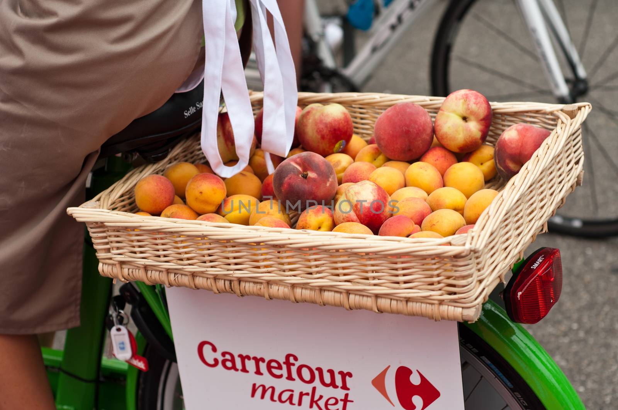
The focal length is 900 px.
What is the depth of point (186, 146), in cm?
120.7
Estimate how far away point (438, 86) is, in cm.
204.7
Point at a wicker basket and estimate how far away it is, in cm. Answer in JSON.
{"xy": [338, 252], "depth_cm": 91.8}
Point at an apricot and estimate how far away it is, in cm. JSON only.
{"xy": [398, 226], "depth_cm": 99.6}
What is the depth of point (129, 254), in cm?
99.9
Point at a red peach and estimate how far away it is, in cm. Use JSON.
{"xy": [403, 131], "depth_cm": 112.7}
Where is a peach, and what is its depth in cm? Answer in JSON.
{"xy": [463, 121], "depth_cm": 112.4}
